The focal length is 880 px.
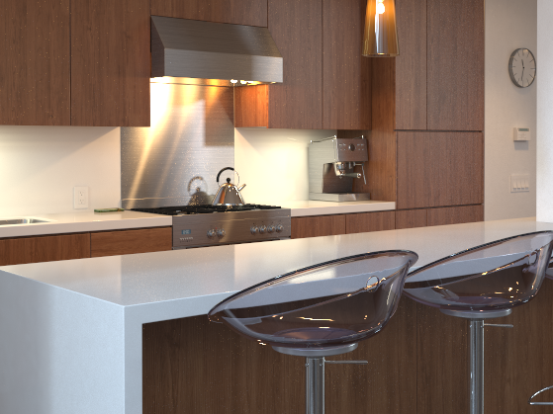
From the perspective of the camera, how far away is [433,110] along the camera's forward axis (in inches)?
236

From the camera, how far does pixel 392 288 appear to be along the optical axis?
2042 millimetres

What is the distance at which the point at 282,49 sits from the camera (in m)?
5.48

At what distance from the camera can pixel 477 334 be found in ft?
8.34

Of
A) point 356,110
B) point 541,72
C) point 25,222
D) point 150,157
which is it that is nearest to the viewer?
point 541,72

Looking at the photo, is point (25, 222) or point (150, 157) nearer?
point (25, 222)

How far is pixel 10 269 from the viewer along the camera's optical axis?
2.85 meters

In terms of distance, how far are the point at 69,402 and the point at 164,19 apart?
296 centimetres

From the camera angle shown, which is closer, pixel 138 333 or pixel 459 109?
pixel 138 333

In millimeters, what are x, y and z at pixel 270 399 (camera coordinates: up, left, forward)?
(-610, 16, 2831)

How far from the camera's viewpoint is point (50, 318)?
254cm

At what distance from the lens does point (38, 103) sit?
15.0 feet

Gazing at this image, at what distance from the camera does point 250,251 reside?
10.6 feet

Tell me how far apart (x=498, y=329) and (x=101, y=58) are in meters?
2.57

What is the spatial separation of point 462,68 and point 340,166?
1.17 meters

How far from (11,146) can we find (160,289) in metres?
2.77

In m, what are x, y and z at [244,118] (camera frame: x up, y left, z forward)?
(0.57, 0.20, 5.65)

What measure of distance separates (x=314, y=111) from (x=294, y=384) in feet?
9.94

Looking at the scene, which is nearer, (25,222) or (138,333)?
(138,333)

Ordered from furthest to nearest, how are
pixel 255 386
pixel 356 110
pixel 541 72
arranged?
pixel 356 110 > pixel 541 72 > pixel 255 386

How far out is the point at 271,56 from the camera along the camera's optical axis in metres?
5.24

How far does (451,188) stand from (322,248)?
10.0 feet

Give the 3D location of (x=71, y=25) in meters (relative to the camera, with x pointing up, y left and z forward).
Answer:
(0.96, 1.07, 4.66)
